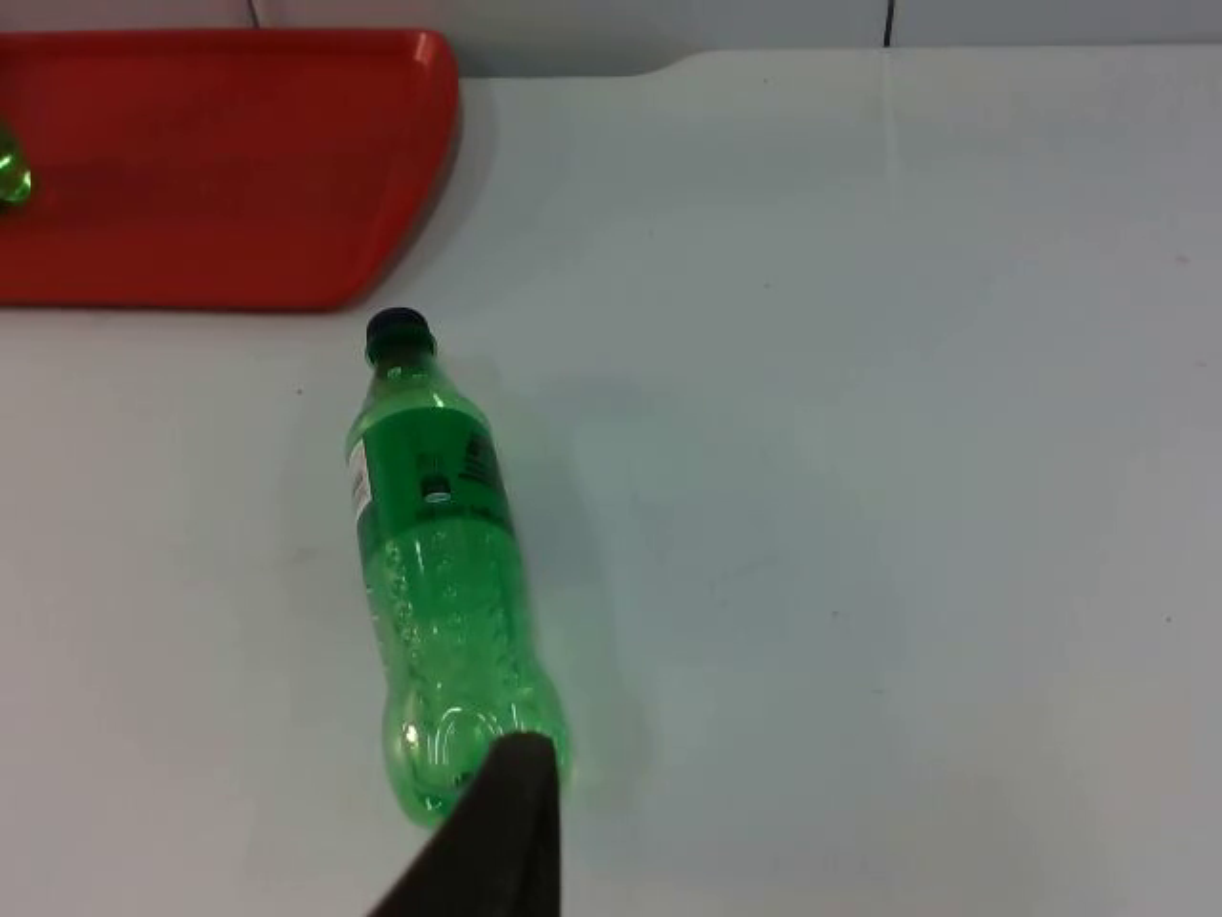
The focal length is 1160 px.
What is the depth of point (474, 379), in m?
0.560
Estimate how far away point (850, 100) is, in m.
0.692
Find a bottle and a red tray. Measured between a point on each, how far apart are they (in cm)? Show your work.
Bottle: at (468, 682), depth: about 37.1 cm
Red tray: at (239, 167), depth: about 67.8 cm
Difference in the image plane: about 30.1 cm
Depth difference = 67.8 - 37.1 = 30.7 cm
Straight-line distance = sqrt(difference in the image plane^2 + depth difference^2) = sqrt(30.1^2 + 30.7^2) = 43.0 cm
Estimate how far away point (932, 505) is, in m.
0.494
